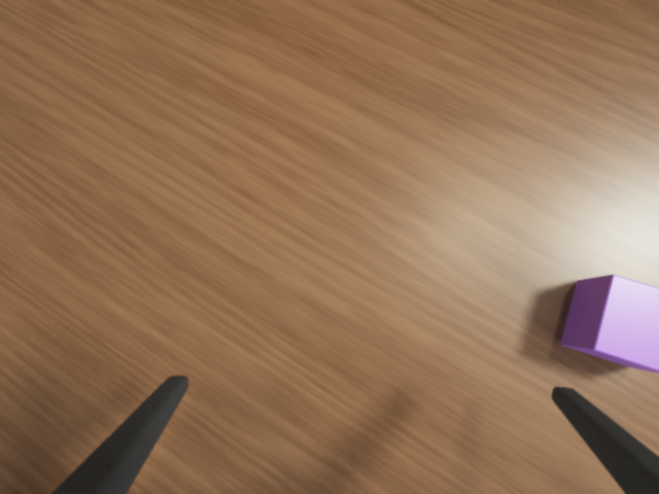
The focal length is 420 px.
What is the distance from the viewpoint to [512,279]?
18.1cm

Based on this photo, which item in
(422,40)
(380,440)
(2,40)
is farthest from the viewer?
(2,40)

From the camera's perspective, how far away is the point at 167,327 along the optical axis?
0.19 metres

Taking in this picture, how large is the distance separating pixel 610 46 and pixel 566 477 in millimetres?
187

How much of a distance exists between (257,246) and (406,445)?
10.7 cm

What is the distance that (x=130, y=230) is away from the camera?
203 mm

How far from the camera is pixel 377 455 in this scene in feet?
0.57

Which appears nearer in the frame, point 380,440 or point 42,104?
point 380,440

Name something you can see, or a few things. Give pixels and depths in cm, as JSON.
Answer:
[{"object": "block", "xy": [615, 321], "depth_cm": 14.8}]

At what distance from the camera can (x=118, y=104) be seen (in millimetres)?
215

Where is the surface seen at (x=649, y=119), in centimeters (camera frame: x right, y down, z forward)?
(14.0, -5.6, 18.5)

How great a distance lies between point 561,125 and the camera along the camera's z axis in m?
0.19

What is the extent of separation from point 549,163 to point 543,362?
0.284 ft

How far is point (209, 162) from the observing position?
204mm

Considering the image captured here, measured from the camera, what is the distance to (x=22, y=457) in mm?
191

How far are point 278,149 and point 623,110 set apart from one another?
0.512 ft

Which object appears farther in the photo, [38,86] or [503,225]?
[38,86]

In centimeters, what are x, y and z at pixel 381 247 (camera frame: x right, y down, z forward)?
(2.3, 0.0, 18.9)
